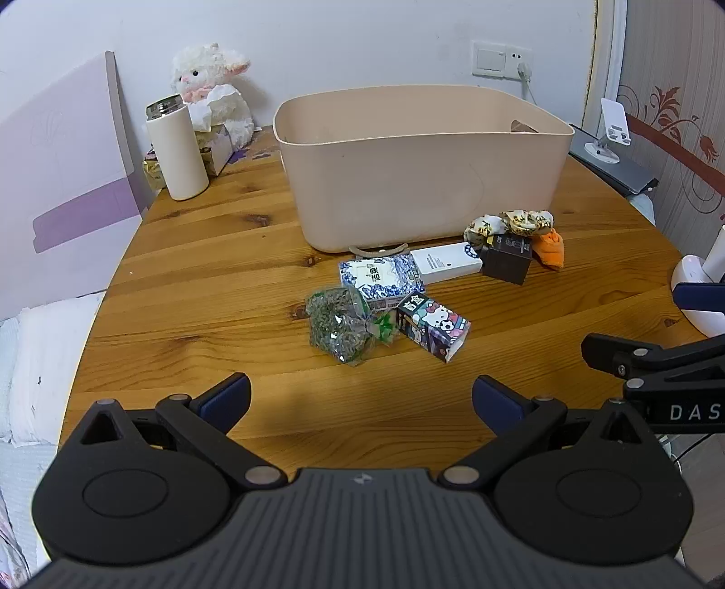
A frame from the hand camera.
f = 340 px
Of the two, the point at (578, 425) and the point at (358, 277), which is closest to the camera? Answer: the point at (578, 425)
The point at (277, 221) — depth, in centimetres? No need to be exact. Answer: about 37 centimetres
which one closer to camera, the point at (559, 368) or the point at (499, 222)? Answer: the point at (559, 368)
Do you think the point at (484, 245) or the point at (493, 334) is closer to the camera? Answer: the point at (493, 334)
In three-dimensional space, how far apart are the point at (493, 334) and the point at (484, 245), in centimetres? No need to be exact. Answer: about 8 centimetres
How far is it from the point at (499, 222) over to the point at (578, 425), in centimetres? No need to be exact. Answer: about 22 centimetres
